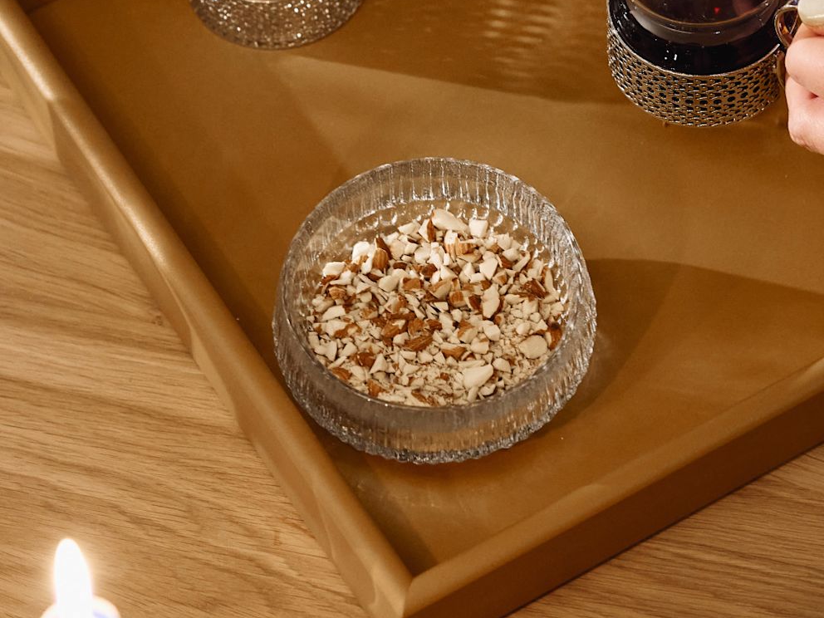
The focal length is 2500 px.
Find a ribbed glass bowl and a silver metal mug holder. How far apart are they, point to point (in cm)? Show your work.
Ribbed glass bowl: pixel (380, 215), depth ≈ 98.6 cm
Silver metal mug holder: pixel (700, 86), depth ≈ 100.7 cm
Difference in the image plane ≈ 13.7 cm
Depth difference = 100.7 − 98.6 = 2.1 cm
Distance = √(difference in the image plane² + depth difference²) = √(13.7² + 2.1²) = 13.9 cm
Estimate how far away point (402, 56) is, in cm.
104.9
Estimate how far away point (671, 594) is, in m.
0.913
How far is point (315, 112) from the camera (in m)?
1.026
